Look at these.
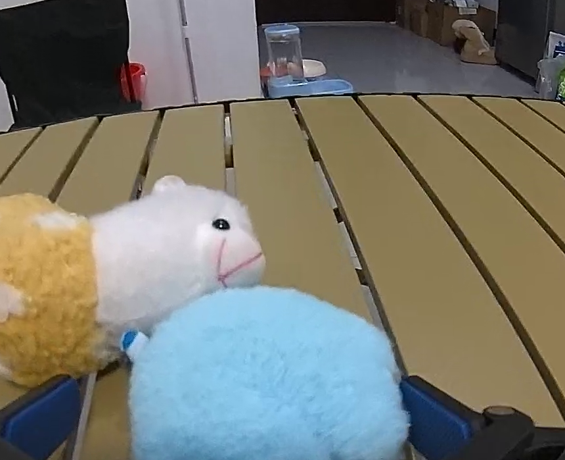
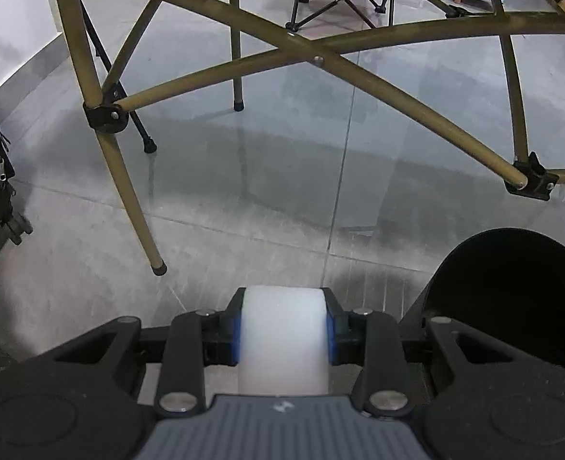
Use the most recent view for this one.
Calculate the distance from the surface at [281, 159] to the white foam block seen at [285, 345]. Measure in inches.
Measured in 3D, the distance from the surface at [281, 159] to the white foam block seen at [285, 345] is 23.8 in.

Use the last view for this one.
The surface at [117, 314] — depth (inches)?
Looking through the camera, the surface at [117, 314] is about 19.6 in away.

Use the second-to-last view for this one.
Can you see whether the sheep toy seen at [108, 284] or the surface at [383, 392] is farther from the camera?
For the sheep toy seen at [108, 284] versus the surface at [383, 392], the deeper object is the sheep toy seen at [108, 284].

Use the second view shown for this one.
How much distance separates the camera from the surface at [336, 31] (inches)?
In camera coordinates, the surface at [336, 31] has a depth of 40.8 in.

